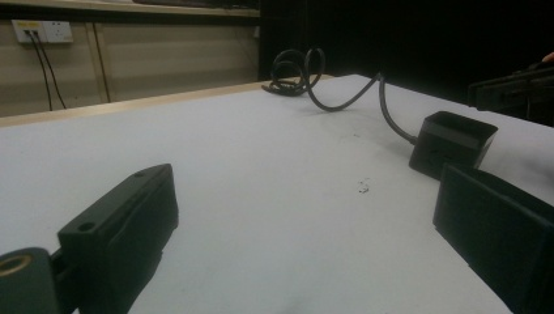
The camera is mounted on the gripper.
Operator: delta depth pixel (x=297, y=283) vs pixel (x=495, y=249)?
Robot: 10.6 cm
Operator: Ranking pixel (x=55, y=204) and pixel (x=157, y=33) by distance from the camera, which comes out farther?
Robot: pixel (x=157, y=33)
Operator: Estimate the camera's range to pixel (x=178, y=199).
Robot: 23.6 cm
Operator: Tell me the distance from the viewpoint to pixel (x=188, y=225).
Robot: 21.0 cm
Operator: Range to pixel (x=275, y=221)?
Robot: 22.2 cm
